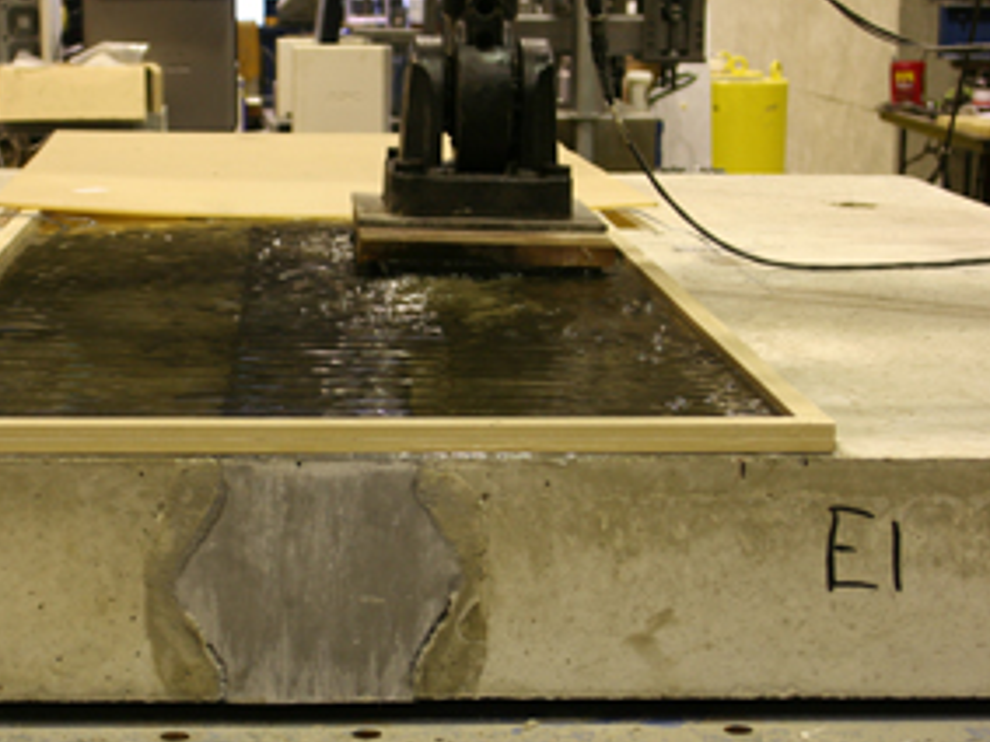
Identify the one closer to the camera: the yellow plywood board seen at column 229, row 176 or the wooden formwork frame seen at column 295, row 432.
wooden formwork frame

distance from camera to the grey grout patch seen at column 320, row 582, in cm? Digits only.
252

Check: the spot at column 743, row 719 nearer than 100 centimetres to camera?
no

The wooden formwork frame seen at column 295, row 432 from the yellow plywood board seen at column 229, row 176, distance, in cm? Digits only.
121

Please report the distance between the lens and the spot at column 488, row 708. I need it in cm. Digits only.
257

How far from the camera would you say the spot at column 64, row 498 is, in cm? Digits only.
250

